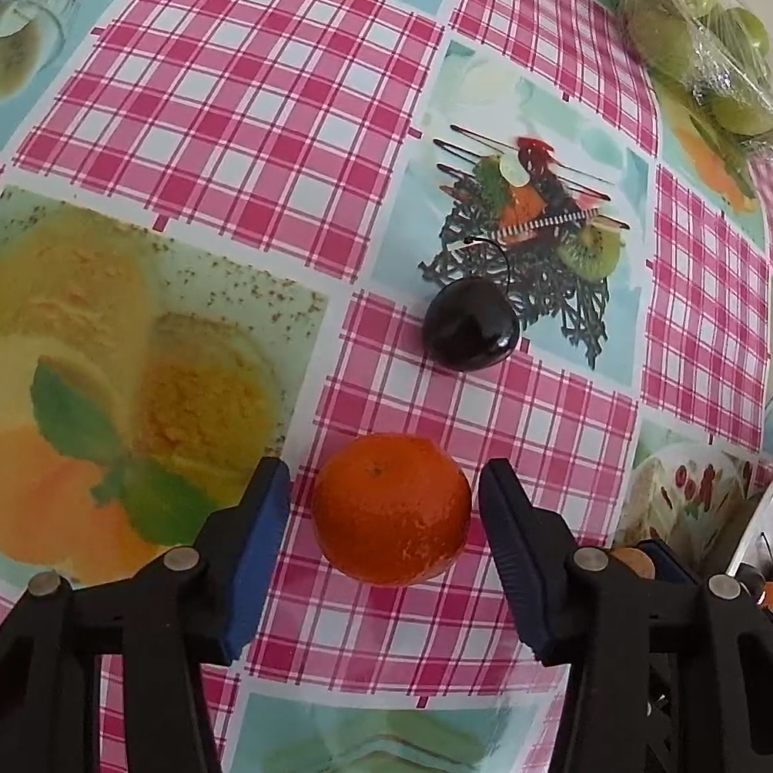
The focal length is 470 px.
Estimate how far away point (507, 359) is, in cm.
15.4
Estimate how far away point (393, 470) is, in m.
0.107
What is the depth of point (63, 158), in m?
0.116
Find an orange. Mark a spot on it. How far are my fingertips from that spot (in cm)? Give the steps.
Where the fingertips would meet: pixel (379, 472), depth ≈ 13.1 cm
Orange: pixel (393, 507), depth ≈ 10.3 cm
Ahead = object depth - fingertip depth = 10.3 - 13.1 = -2.8 cm
Right of the fingertips ≈ 0.3 cm
Down from the fingertips ≈ 0.1 cm
Straight-line distance = sqrt(ahead^2 + right^2 + down^2) = sqrt((-2.8)^2 + 0.3^2 + 0.1^2) = 2.8 cm
